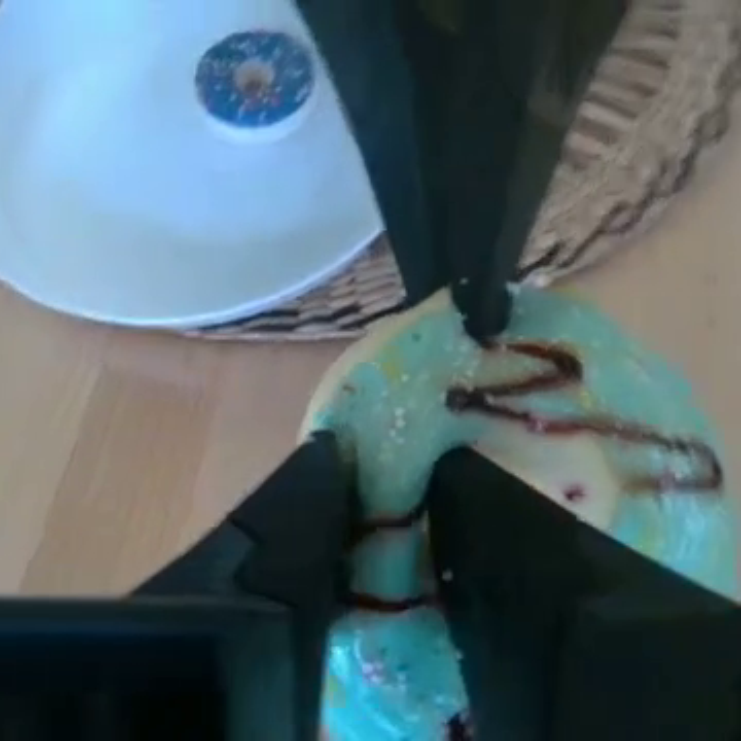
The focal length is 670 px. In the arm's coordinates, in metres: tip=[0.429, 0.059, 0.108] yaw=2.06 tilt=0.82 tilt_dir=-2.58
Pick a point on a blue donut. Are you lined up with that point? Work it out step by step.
Blue donut: pixel (256, 68)
Where the gripper would land, going straight down: (375, 482)
Offset right in the image ≈ -0.038 m
Offset up in the image ≈ 0.190 m
Image right, in the arm's axes = (cos(yaw), sin(yaw)) = (cos(2.06), sin(2.06)) = (-0.470, 0.883)
Image up, in the arm's axes = (-sin(yaw), cos(yaw)) = (-0.883, -0.470)
Move = offset right × image right + offset up × image up = -0.038 × (-0.470, 0.883) + 0.190 × (-0.883, -0.470) = (-0.150, -0.123) m
New position = tip + move = (0.429, 0.059) + (-0.150, -0.123) = (0.279, -0.064) m
Length of the move = √((-0.150)² + (-0.123)²) = 0.194 m
Lined up (within 0.02 m)? 0.194 ≥ 0.02, so no
